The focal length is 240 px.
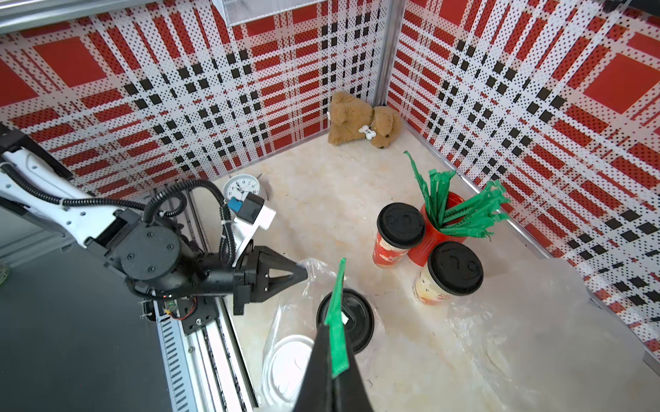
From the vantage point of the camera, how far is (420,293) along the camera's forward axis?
50.8 cm

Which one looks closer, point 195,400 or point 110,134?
point 195,400

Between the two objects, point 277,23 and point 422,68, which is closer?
point 277,23

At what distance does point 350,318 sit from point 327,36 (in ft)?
2.156

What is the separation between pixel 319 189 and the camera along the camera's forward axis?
2.328ft

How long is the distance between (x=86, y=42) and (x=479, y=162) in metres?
0.925

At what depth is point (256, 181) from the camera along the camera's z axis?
0.653 meters

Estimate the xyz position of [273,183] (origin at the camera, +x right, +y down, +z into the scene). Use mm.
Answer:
(-169, -63, 718)

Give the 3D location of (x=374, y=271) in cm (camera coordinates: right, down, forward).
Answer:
(10.8, 14.7, 59.3)

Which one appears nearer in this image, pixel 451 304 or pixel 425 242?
pixel 425 242

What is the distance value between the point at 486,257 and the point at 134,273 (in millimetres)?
701

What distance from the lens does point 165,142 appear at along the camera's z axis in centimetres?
62.1

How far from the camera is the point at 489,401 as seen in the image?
18.42 inches

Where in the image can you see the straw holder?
[432, 240]

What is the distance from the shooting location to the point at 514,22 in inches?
19.59

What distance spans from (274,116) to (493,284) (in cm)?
72.2

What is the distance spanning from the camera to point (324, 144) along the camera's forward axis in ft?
2.630

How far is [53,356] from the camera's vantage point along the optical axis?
1.595ft
